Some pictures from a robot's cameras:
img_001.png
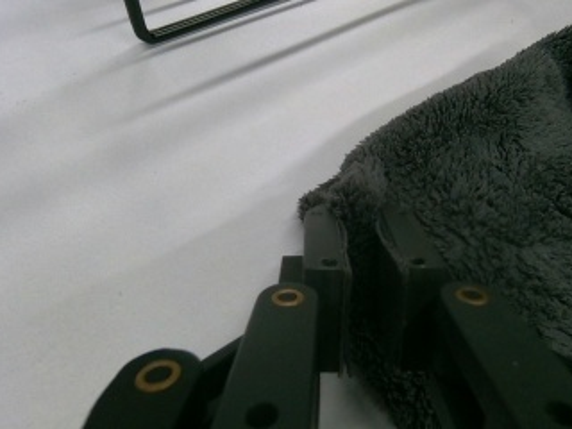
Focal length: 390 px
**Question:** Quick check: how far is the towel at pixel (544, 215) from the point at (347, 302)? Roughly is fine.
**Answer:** ~6 centimeters.

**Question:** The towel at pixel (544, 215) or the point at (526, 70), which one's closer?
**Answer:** The towel at pixel (544, 215).

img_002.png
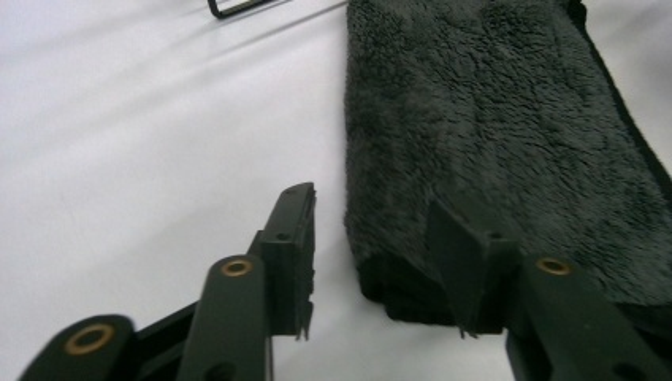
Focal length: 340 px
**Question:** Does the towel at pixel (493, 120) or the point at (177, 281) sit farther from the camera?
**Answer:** The towel at pixel (493, 120).

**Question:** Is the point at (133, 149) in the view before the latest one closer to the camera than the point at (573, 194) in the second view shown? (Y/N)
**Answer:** Y.

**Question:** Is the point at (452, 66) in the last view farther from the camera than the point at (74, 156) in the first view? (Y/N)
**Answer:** Y.

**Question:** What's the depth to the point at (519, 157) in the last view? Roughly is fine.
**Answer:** ~16 centimeters.

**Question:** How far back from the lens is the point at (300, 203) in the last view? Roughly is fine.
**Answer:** ~9 centimeters.

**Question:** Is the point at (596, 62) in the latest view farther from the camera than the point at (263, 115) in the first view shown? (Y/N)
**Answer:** Y.

